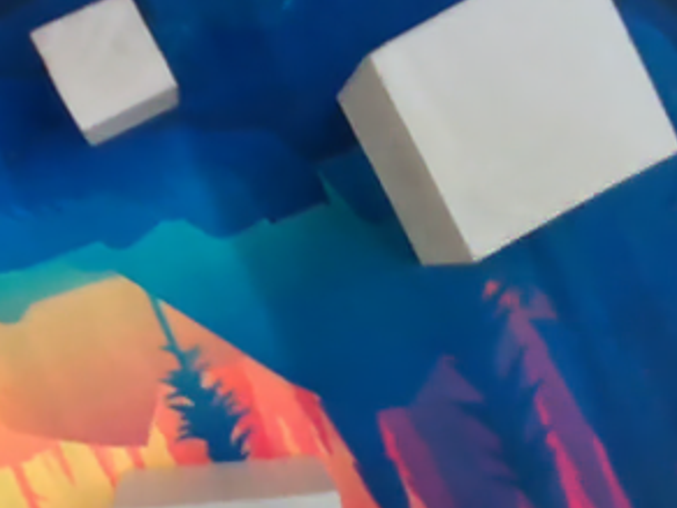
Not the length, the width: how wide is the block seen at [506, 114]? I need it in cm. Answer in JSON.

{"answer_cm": 7.5}

